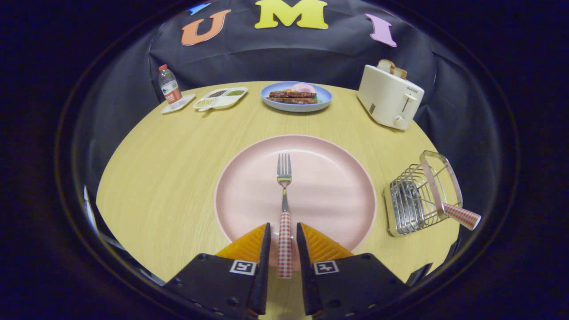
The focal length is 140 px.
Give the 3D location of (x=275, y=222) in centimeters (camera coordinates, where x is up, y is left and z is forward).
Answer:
(-7.7, 1.5, 14.7)

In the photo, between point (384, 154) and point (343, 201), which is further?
point (384, 154)

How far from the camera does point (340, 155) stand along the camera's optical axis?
20.4 cm

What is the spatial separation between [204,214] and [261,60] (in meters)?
0.710

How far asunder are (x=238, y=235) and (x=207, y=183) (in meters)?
0.101

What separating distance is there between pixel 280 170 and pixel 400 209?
0.184m

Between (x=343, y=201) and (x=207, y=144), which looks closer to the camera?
(x=343, y=201)

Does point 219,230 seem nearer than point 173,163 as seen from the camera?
Yes

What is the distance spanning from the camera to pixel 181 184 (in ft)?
0.579

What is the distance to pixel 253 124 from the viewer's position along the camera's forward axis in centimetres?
28.9

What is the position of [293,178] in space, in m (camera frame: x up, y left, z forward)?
(-0.023, -0.007, 0.191)

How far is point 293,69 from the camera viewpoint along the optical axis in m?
0.529

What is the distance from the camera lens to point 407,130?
0.328 meters

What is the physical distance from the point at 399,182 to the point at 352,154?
0.103 m

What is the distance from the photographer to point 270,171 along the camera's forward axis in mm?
196

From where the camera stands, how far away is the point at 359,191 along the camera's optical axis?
0.564 ft

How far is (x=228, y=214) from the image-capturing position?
0.467 feet

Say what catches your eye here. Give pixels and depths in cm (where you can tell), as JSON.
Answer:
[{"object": "water bottle", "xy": [169, 85]}, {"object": "cream toaster", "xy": [390, 97], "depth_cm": 23.6}]
